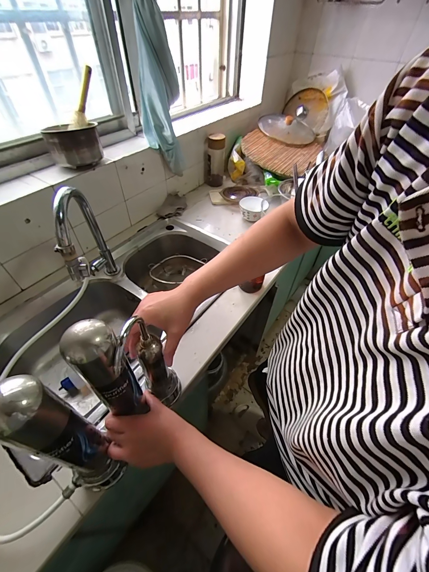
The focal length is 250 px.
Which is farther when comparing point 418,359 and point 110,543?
point 110,543

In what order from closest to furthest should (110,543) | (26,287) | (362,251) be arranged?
(362,251) → (26,287) → (110,543)

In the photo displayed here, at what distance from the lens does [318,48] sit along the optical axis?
4.068 feet

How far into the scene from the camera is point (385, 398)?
19.2 cm

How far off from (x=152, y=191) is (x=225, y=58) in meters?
0.833

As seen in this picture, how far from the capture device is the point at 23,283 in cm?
71.1

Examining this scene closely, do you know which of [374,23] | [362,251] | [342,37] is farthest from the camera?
[342,37]

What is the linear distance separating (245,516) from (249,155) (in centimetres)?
115.3

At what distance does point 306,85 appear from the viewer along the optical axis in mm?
1323

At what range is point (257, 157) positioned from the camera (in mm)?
1082

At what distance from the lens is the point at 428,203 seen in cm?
15.3

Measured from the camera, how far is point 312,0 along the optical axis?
112.5cm

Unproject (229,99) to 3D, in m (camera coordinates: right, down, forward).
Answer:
(0.075, -0.932, 1.261)

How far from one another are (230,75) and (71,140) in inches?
38.73

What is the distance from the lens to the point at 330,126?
1.296 metres

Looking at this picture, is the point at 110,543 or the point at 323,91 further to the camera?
the point at 323,91

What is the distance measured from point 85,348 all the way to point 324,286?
272 mm

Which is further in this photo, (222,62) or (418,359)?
(222,62)

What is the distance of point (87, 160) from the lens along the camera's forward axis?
70.0cm

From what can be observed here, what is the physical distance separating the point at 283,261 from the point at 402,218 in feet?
0.872

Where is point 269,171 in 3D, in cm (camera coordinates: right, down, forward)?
(22.9, -47.8, 105.0)

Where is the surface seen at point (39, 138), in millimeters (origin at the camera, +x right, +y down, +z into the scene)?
(-493, -416, 712)

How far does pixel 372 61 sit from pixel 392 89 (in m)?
1.394
